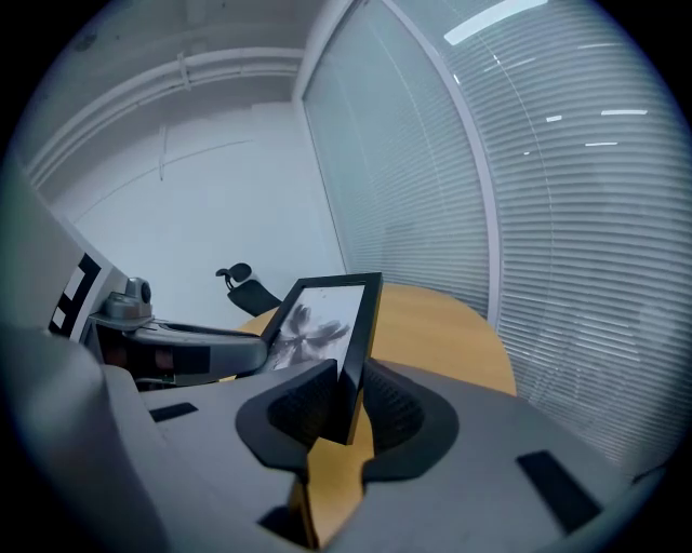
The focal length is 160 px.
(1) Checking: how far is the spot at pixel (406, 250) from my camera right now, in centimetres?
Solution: around 80.2cm
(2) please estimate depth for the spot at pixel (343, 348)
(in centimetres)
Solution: around 13.0cm
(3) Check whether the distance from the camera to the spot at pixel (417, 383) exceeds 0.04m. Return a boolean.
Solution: true
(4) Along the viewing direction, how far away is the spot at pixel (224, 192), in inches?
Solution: around 47.1in
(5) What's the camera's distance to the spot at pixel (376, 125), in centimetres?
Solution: around 64.3cm
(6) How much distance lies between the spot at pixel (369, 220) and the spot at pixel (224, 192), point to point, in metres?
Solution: around 1.349m
